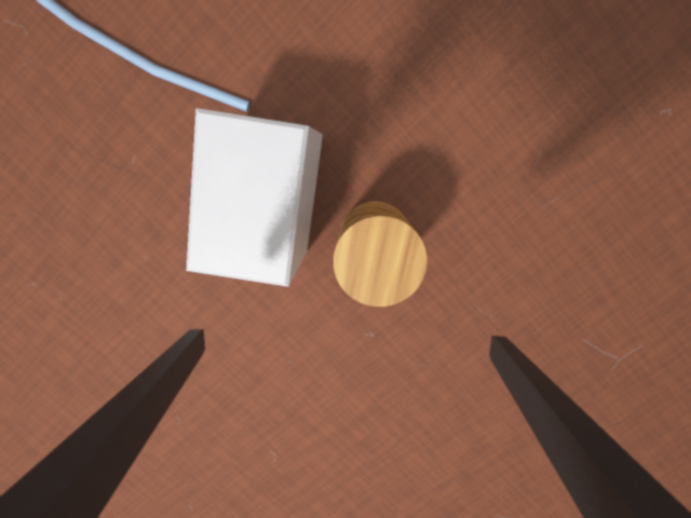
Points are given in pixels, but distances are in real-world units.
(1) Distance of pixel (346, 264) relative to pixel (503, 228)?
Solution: approximately 3.3 in
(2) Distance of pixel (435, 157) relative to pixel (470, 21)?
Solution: approximately 2.1 in
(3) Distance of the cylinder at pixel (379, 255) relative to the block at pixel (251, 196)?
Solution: approximately 1.8 in
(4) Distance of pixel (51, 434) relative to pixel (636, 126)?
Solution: approximately 12.4 in
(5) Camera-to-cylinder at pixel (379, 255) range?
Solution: approximately 5.5 in
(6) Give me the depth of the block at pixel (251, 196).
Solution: approximately 5.1 in
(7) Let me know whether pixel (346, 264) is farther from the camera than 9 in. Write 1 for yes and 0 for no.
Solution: 0
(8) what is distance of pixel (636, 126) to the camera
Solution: approximately 6.7 in
